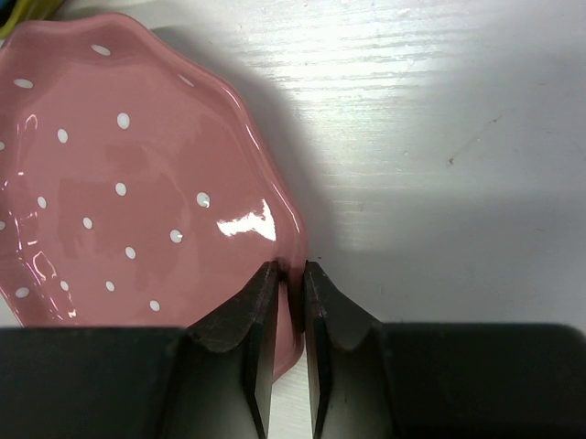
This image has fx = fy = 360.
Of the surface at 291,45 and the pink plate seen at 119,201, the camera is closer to the surface at 291,45.
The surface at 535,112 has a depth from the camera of 10.4 centimetres.
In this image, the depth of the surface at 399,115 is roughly 11.8 centimetres.
